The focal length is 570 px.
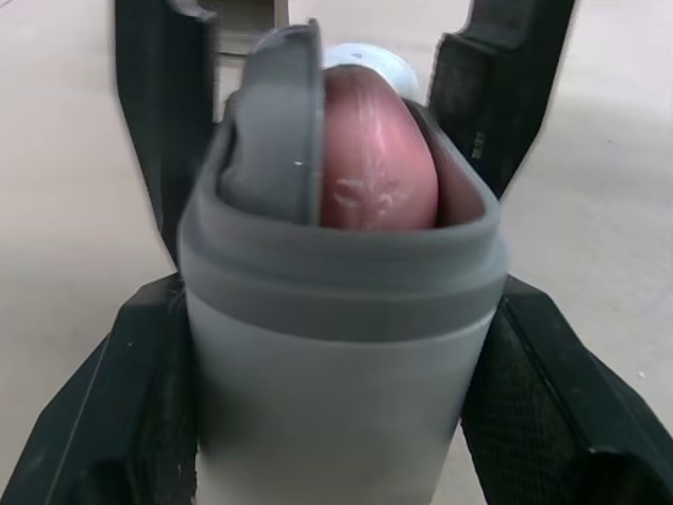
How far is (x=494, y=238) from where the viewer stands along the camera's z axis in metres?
0.07

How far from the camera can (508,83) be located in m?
0.09

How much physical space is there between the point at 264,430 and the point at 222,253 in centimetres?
2.4

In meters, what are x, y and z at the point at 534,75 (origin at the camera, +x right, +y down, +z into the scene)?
(0.031, -0.028, 0.092)

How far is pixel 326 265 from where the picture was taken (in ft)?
0.20

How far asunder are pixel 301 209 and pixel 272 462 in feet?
0.11

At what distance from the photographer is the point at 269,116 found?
75 mm

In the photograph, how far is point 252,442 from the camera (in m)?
0.07

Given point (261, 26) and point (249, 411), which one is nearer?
point (249, 411)

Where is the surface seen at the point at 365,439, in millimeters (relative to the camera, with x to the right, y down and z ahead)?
(4, 24, 73)

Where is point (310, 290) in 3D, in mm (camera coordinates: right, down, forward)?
(-3, 4, 62)

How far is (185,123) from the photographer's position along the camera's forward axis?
0.262 ft

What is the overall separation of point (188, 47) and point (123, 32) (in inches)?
0.41

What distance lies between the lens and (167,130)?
7.8 centimetres

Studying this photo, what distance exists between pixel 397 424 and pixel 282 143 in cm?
3.8

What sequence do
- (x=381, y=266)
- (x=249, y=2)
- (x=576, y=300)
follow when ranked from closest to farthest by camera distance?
1. (x=381, y=266)
2. (x=576, y=300)
3. (x=249, y=2)

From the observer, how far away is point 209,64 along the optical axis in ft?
0.27

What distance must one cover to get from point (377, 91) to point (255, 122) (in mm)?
21

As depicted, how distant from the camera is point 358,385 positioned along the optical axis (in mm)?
68

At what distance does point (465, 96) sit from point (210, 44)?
0.141ft

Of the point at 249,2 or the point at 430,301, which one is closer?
the point at 430,301

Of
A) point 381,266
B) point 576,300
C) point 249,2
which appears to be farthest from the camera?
point 249,2
